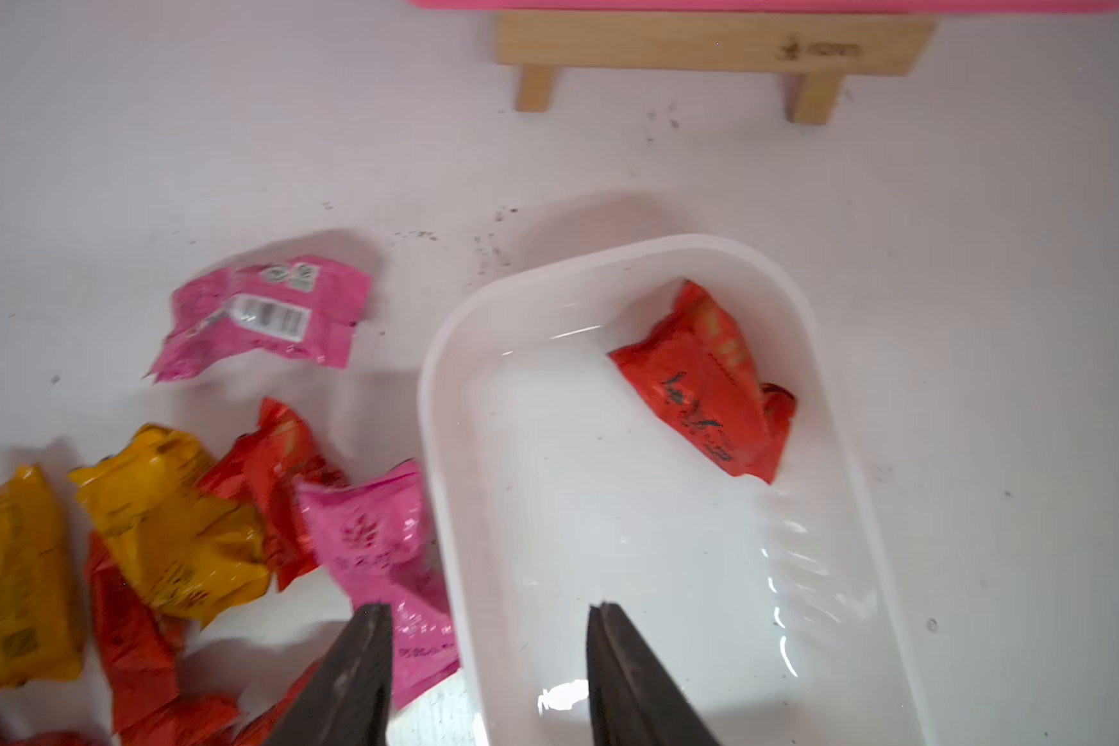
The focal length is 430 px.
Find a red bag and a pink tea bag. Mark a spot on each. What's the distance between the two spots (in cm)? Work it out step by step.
Red bag: at (691, 370), depth ≈ 20.3 cm
Pink tea bag: at (289, 308), depth ≈ 21.3 cm
Difference across the image ≈ 19.6 cm
Depth difference = 21.3 − 20.3 = 1.0 cm
Straight-line distance = √(difference across the image² + depth difference²) = √(19.6² + 1.0²) = 19.6 cm
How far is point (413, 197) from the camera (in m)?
0.264
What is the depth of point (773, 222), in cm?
24.7
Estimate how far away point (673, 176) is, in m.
0.254
